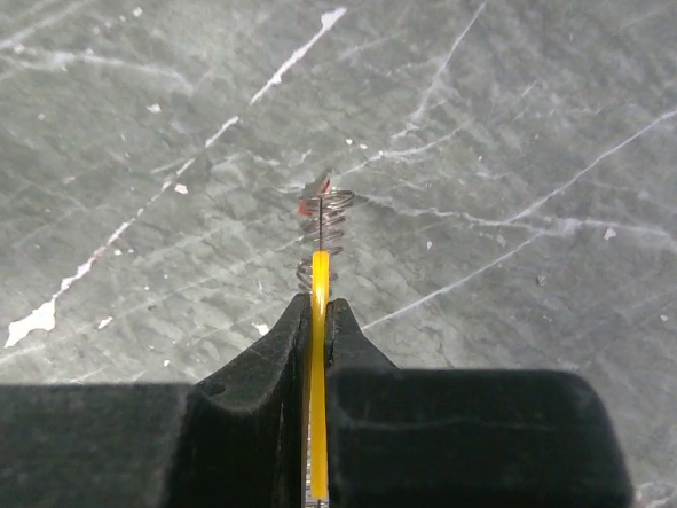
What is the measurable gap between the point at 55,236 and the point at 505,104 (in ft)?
1.088

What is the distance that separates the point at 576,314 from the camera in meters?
0.331

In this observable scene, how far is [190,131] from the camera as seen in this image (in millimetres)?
311

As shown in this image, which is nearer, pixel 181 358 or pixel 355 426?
pixel 355 426

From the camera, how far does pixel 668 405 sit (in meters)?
0.335

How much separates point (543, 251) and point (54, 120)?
35.7 centimetres

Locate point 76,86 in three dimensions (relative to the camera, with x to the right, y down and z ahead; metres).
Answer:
(-0.179, -0.114, 0.305)

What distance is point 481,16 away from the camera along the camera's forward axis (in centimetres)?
33.6

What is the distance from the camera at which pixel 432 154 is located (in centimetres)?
32.7

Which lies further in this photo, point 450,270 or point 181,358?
point 450,270

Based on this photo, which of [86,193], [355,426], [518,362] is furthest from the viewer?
[518,362]

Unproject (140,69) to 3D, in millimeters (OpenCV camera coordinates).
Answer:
(-137, -128, 310)

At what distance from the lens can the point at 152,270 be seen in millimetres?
304

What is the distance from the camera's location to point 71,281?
0.982ft

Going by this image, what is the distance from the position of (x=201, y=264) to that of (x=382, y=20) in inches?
8.64

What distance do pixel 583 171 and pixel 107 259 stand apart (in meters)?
0.349

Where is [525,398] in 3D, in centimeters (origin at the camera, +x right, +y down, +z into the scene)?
(1.4, 1.1, 3.3)

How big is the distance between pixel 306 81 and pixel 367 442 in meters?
0.321

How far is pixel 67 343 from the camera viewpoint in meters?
0.297

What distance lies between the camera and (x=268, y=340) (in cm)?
10.5

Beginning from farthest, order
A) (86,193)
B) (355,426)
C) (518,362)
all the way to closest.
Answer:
(518,362), (86,193), (355,426)

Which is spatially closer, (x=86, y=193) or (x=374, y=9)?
(x=86, y=193)

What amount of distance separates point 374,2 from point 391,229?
16.8cm
